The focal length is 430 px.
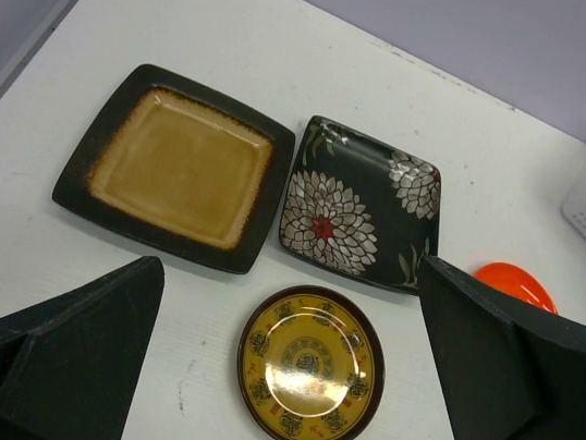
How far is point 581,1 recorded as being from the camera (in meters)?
0.55

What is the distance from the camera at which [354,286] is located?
18.19 inches

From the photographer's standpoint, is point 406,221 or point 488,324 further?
point 406,221

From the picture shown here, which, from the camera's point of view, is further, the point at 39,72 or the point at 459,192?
the point at 459,192

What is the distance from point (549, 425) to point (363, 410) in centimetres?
36.1

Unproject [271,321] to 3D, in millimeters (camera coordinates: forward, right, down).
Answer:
(408, -20, 97)

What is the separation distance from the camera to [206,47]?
1.735 ft

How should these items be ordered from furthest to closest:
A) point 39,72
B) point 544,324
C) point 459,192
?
1. point 459,192
2. point 39,72
3. point 544,324

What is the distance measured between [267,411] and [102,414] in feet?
0.96

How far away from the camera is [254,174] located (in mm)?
462

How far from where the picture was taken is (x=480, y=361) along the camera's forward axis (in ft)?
0.32

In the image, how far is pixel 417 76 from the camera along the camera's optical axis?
25.55 inches

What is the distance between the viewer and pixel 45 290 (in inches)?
14.16

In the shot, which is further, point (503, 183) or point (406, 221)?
point (503, 183)

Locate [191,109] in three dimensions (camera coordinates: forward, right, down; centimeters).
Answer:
(46.2, -11.0, -12.0)

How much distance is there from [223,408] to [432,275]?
0.973 feet

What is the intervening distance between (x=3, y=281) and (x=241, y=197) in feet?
0.72

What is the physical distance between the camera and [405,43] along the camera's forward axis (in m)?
0.66

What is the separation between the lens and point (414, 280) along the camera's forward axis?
1.535 ft

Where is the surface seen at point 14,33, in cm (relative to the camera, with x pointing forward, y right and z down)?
(44.8, -29.1, -19.5)

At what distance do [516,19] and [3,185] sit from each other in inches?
26.08

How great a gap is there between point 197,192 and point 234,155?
6.2 centimetres

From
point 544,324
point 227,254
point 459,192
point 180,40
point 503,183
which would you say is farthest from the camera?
point 503,183
